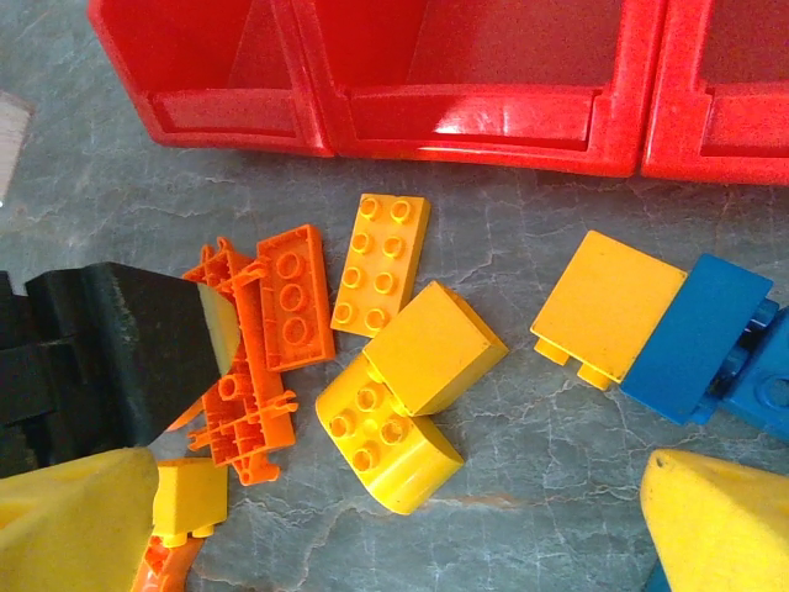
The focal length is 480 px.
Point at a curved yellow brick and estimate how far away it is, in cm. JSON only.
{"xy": [388, 450], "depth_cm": 18.2}
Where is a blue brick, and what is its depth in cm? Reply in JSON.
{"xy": [697, 337], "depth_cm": 13.7}
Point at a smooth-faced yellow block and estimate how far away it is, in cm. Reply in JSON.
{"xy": [432, 347], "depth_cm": 17.0}
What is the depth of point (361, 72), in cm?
20.1
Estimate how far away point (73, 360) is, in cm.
14.5
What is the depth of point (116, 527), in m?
0.081
